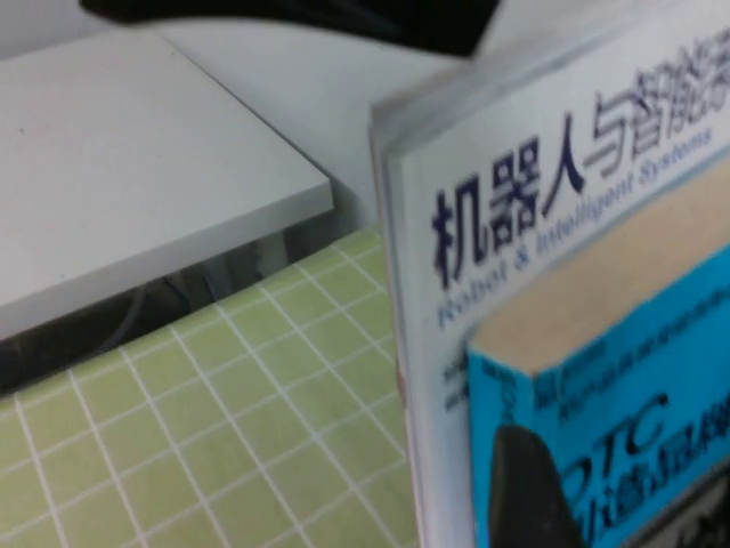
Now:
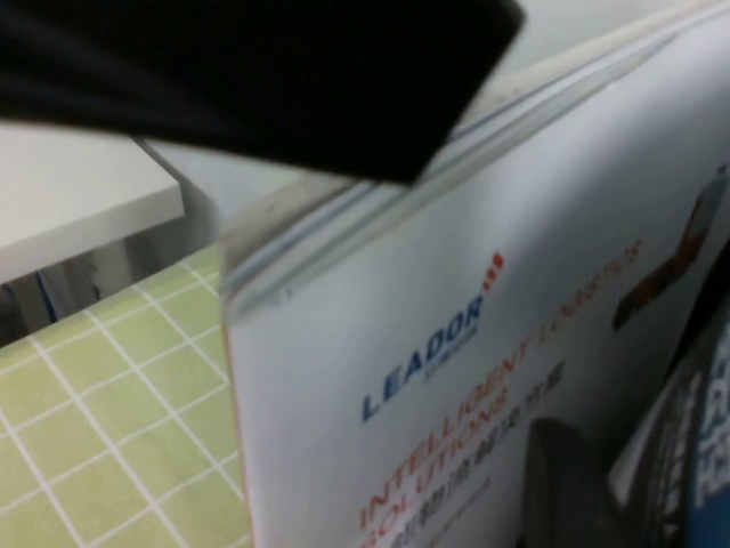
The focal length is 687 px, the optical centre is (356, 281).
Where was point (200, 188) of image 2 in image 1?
[346, 185]
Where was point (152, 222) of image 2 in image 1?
[307, 214]
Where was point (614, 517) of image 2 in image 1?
on the gripper
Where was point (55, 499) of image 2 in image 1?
[238, 427]
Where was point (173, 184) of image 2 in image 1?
[325, 181]
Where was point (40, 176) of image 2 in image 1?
[218, 178]
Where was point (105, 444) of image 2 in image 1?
[276, 388]
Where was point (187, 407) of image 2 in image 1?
[340, 361]
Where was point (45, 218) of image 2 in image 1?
[223, 211]
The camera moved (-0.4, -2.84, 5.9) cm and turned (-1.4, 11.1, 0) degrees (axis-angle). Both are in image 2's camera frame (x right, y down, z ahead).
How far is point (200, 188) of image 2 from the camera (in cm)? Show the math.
Match in image 1: (346, 185)
Lens distortion: small
Without the rotation = (346, 185) rotated by (1.4, -11.1, 0) degrees = (210, 165)
Parallax in y = 165 - 188 = -23 px
Pixels from centre = 165 - 281 = -116 px
Depth = (focal length * move down - pixels from centre * move ahead) / parallax = (687 * (-2.84) - (-116) * 5.9) / (-23) = (-1951.08 - (-684.4)) / (-23) = -1266.68 / (-23) = 55.1 cm
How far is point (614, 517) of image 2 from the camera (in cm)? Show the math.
Match in image 1: it moves with the camera, so can't triangulate
Depth: about 8.5 cm
